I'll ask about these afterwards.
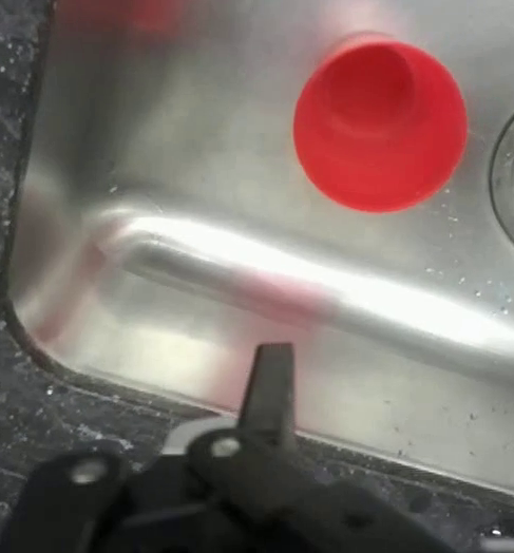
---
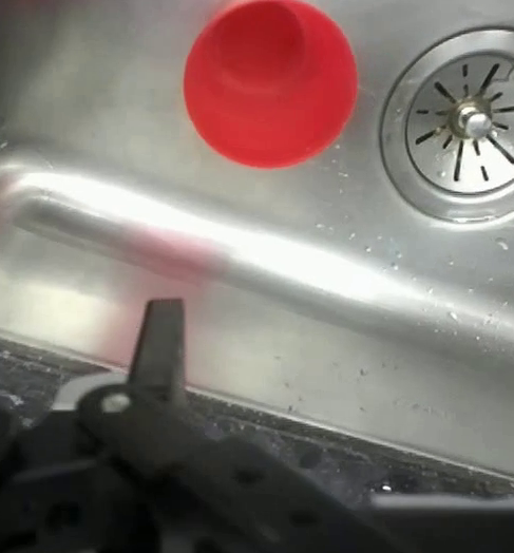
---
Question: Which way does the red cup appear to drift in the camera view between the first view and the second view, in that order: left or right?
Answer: left

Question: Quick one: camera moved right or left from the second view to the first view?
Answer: left

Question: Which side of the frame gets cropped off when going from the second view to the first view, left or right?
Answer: right

